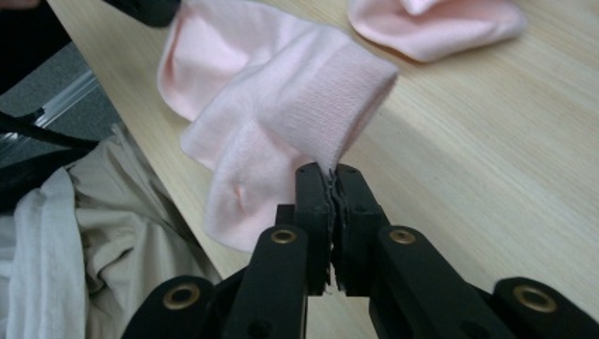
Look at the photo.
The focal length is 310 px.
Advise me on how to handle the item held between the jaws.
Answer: Grip the soft fabric firmly enough that it doesn't slip, but lift it gently so that it doesn't stretch or snag.
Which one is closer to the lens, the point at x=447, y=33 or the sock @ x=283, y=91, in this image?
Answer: sock @ x=283, y=91
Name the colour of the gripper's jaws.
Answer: The gripper's jaws are black.
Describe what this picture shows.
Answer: A gripper pinches the edge of a pale pink sock above a light wood-grain table, with another pink sock lying further back.
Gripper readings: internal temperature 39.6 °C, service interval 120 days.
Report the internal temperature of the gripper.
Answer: The gripper's internal temperature is 39.6 °C.
